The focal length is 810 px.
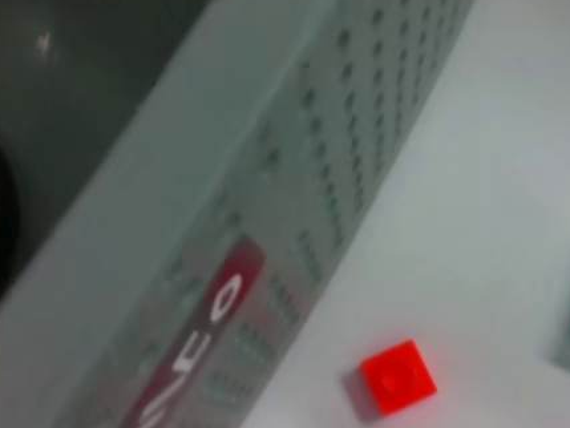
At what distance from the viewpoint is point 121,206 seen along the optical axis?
0.235 ft

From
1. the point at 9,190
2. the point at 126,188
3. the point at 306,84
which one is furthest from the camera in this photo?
the point at 9,190

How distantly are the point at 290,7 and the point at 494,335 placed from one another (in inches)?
6.33

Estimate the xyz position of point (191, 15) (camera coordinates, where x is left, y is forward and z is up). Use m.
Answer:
(0.028, 0.246, 0.060)

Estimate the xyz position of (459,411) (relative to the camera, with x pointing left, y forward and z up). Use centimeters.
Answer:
(-4.6, 21.3, -5.2)

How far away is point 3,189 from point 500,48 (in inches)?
5.61

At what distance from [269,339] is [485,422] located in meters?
0.07

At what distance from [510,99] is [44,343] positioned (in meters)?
0.19

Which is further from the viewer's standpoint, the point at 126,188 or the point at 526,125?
the point at 526,125

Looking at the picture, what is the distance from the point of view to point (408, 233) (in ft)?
0.74

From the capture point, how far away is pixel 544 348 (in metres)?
0.21

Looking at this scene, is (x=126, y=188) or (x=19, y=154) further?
(x=19, y=154)

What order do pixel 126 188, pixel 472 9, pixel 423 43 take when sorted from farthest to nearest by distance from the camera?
1. pixel 472 9
2. pixel 423 43
3. pixel 126 188

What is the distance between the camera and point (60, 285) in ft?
0.23

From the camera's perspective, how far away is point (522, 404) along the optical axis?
212 millimetres

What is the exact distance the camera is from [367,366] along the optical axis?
210mm

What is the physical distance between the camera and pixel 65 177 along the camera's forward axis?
0.24m

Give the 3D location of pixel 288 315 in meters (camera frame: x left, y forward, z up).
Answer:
(-0.001, 0.183, -0.023)

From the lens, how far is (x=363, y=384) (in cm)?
21.7

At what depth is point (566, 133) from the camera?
0.23 metres

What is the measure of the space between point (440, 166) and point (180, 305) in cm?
13.9
